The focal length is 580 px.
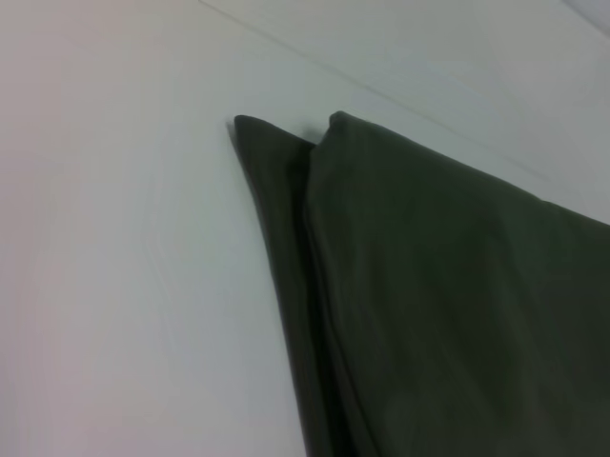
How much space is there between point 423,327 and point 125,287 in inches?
5.30

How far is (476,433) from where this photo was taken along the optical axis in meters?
0.242

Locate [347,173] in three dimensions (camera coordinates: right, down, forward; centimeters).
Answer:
(2.5, -3.0, 29.3)

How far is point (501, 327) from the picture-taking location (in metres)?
0.295

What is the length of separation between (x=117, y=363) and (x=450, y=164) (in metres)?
0.248

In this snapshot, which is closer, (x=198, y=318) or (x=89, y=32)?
(x=198, y=318)

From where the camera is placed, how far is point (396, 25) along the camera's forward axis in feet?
1.585

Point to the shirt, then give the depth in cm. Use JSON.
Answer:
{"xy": [457, 314], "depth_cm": 28.4}

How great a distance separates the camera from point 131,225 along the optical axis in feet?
0.688

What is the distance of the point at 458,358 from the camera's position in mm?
264

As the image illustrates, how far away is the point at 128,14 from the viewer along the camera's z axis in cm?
28.1

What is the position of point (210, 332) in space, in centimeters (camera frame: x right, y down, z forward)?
(-3.1, 3.5, 20.3)

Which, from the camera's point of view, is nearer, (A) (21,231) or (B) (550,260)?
(A) (21,231)

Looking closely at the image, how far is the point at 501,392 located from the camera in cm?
26.5

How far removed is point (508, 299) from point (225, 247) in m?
0.168

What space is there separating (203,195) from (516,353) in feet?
0.564

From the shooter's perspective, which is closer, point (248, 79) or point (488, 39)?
point (248, 79)

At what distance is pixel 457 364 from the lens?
0.856ft
